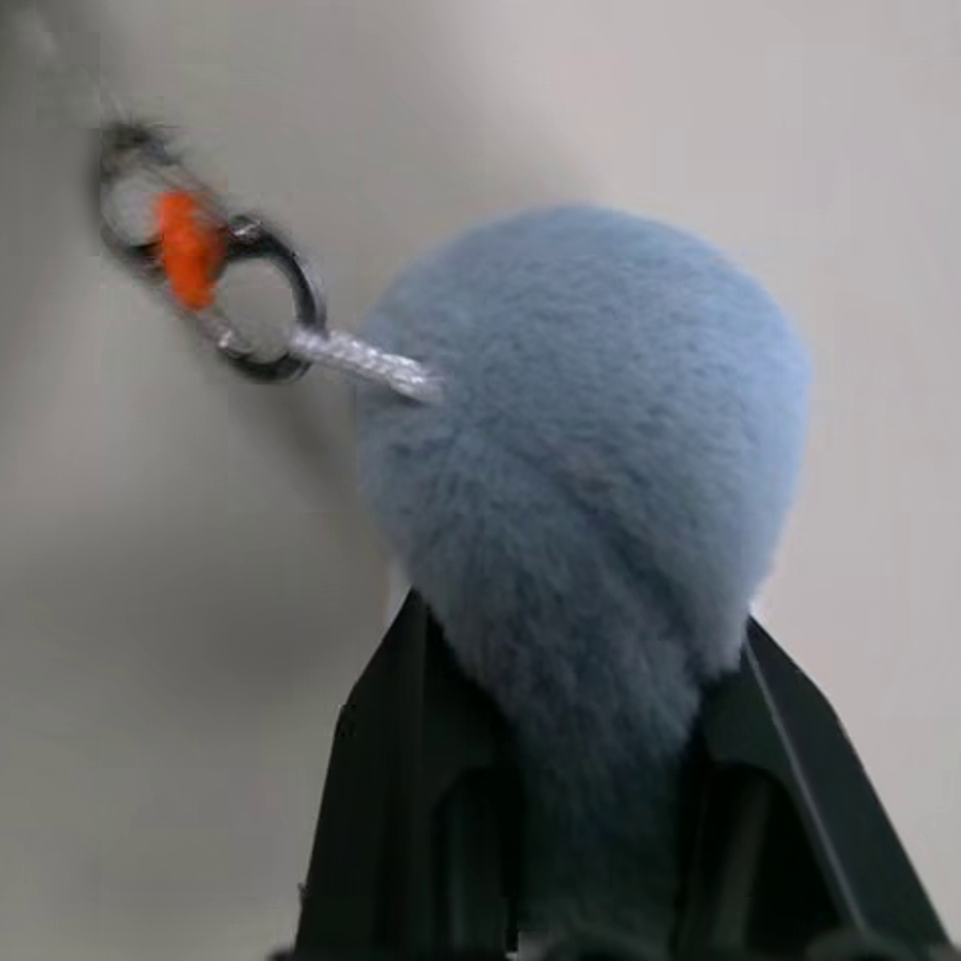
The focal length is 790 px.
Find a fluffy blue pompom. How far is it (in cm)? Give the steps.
Pixel: (577, 459)
Opposite edges: (381, 530), (750, 607)
Apparent span = sqrt((750 - 381)**2 + (607 - 530)**2) = 377 px
Physical span ~ 3.2 cm
Depth = focal length * physical span / apparent span = 790 * 3.2 / 377 = 6.7 cm
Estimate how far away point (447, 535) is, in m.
0.067
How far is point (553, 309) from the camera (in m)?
0.071
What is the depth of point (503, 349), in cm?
7.0
